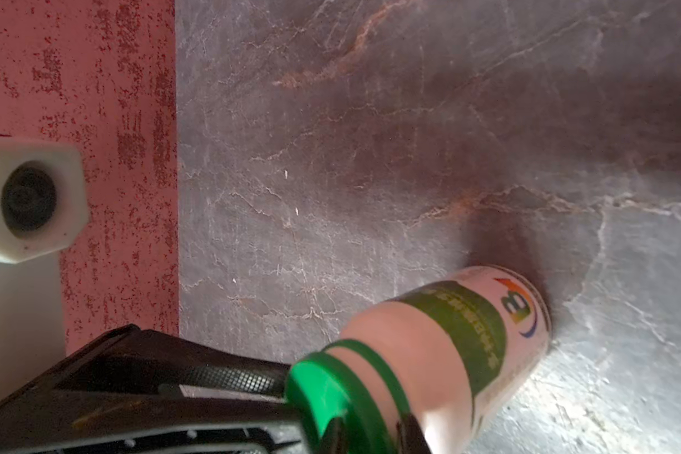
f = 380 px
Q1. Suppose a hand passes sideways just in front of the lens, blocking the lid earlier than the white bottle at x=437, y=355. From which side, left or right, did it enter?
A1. Left.

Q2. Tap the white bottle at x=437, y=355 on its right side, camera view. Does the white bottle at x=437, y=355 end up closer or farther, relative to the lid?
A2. Closer.

